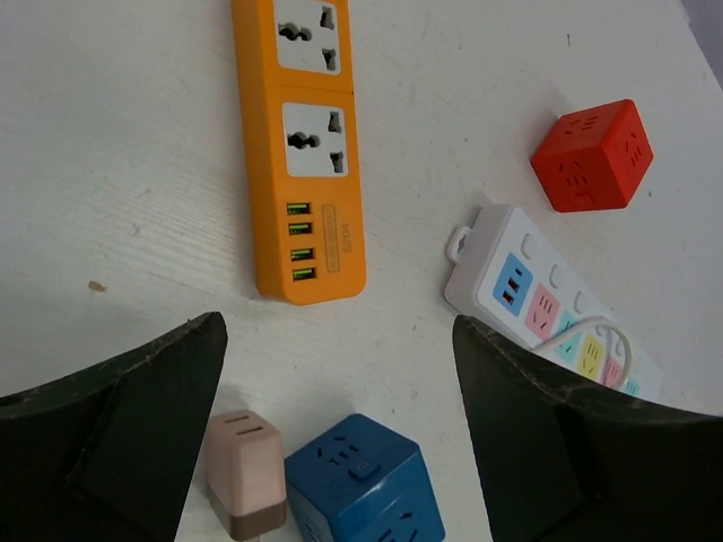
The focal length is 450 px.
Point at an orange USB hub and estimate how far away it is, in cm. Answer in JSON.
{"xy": [292, 42], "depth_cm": 20.3}
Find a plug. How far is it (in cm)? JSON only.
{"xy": [244, 457], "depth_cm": 19.1}
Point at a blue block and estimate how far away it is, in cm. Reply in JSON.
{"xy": [359, 486], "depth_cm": 20.9}
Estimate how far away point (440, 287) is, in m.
0.31
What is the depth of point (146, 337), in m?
0.20
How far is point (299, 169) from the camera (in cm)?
20.9
